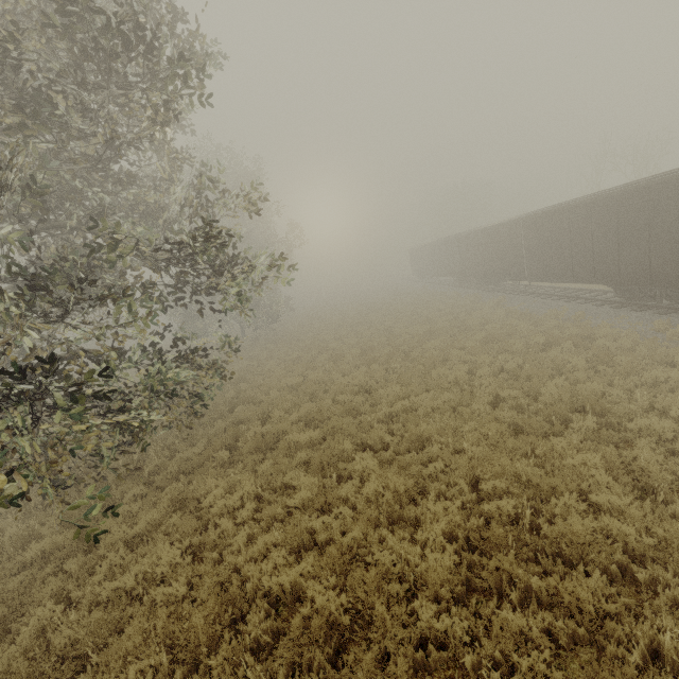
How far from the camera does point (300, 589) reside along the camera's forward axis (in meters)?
5.24

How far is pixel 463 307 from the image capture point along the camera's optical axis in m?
23.9

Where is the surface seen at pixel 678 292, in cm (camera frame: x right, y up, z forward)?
(1230, 171, 1232)

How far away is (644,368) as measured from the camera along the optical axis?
32.1ft

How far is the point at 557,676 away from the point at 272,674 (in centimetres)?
326

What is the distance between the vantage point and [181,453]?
10.1 meters

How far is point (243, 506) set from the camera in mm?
7656

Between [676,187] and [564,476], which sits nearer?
[564,476]

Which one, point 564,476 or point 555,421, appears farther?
point 555,421

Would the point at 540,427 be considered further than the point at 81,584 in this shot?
Yes

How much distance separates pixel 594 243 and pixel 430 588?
15.8m

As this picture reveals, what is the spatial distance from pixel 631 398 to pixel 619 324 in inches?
246

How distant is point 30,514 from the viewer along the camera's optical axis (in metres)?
8.91

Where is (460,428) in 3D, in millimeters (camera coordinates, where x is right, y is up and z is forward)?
(3167, -2310, 8852)

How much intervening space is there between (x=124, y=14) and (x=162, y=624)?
9553 mm

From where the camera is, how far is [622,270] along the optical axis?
44.1ft

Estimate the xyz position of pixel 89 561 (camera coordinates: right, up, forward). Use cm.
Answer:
(-489, -435, 664)

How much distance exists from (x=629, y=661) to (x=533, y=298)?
783 inches

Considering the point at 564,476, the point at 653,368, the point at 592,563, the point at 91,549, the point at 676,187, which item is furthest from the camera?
the point at 676,187

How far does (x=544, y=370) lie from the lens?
408 inches

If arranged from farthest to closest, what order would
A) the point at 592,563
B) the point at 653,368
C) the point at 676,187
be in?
the point at 676,187, the point at 653,368, the point at 592,563

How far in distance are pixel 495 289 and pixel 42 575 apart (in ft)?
91.8

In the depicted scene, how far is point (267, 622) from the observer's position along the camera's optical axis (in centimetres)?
478
